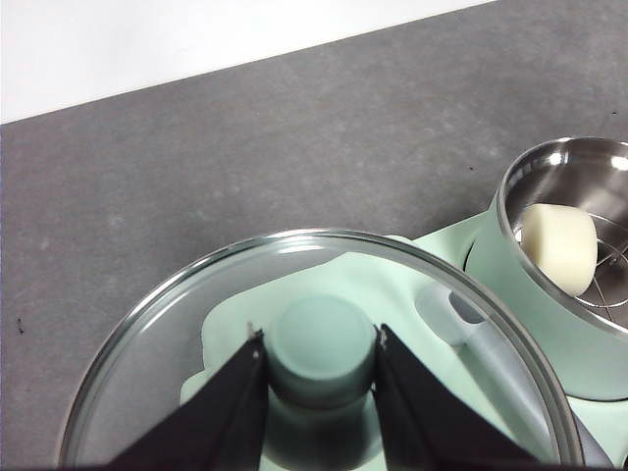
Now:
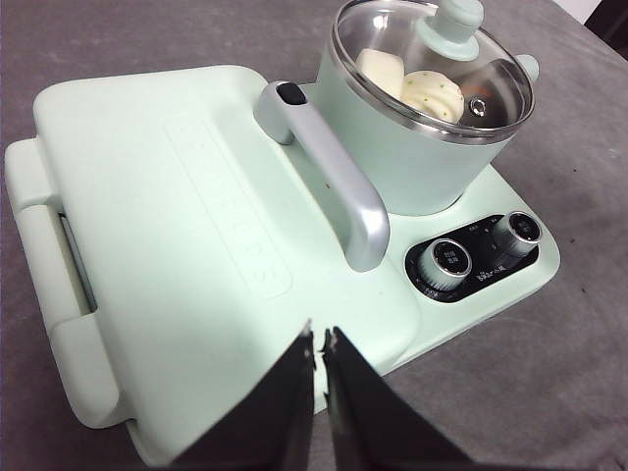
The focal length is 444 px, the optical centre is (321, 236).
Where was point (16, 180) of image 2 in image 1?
hidden
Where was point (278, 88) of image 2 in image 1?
[450, 298]
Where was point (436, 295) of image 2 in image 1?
out of view
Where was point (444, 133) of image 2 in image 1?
out of view
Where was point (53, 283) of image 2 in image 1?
out of view
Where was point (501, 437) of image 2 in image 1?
out of view
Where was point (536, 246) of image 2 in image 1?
out of view
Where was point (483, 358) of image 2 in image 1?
out of view
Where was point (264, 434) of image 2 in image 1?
on the gripper
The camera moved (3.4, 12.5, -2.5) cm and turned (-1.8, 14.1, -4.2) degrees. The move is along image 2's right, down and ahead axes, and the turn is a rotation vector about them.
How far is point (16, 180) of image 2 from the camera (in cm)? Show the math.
Same point in image 1: hidden, so can't triangulate
Estimated depth ≈ 25.6 cm
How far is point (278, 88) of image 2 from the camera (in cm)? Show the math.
Same point in image 1: (450, 298)
Lens distortion: small
Corrected for the turn = (450, 298) rotated by (1.8, -14.1, 4.2) degrees = (333, 287)
Shift in y = 287 - 88 = 199 px
Pixels from centre = 287 - 236 = 51 px
Depth = (focal length · move down - pixels from centre · move ahead) / shift = (444 · 12.5 - 51 · (-2.5)) / 199 = (5550 - (-127.5)) / 199 = 5677.5 / 199 = 28.5 cm
